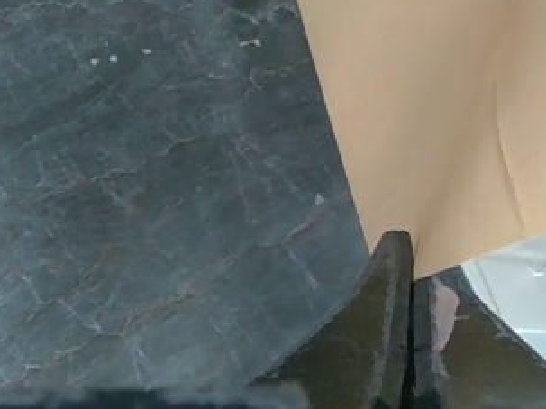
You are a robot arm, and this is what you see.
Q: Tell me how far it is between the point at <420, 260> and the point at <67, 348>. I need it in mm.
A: That's roughly 217mm.
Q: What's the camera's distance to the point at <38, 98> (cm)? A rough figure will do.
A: I'd say 31cm.
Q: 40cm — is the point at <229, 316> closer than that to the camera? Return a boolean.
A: true
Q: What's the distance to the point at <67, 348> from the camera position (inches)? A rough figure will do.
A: Roughly 12in from the viewpoint.
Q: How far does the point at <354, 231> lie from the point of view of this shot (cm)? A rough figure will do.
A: I'd estimate 36cm.
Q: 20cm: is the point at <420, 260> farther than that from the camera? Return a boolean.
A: false
